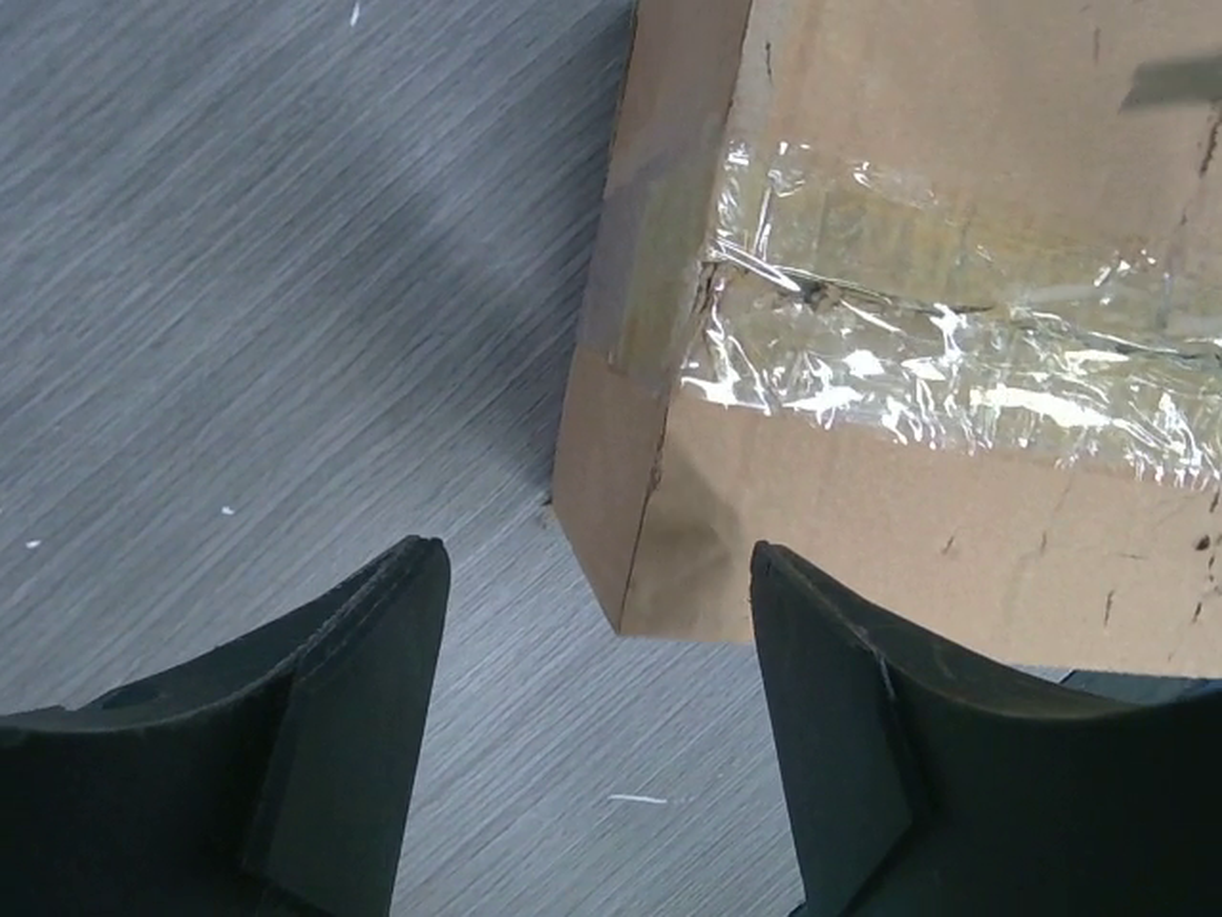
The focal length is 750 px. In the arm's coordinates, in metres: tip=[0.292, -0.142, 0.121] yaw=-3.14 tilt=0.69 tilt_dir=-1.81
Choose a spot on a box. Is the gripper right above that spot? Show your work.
Box: at (902, 323)
Where the gripper would land: (535, 450)
Error right in the picture ≈ 0.066 m
Error up in the picture ≈ 0.045 m
Picture right, in the arm's axes = (cos(yaw), sin(yaw)) = (cos(-3.14), sin(-3.14)) = (-1.000, -0.002)
Picture up, in the arm's axes = (-sin(yaw), cos(yaw)) = (0.002, -1.000)
Move = error right · picture right + error up · picture up = 0.066 · (-1.000, -0.002) + 0.045 · (0.002, -1.000) = (-0.066, -0.045) m
Goal = tip + move = (0.292, -0.142) + (-0.066, -0.045) = (0.226, -0.187) m
Length of the move = √((-0.066)² + (-0.045)²) = 0.080 m
Lined up (within 0.02 m)? 0.080 ≥ 0.02, so no
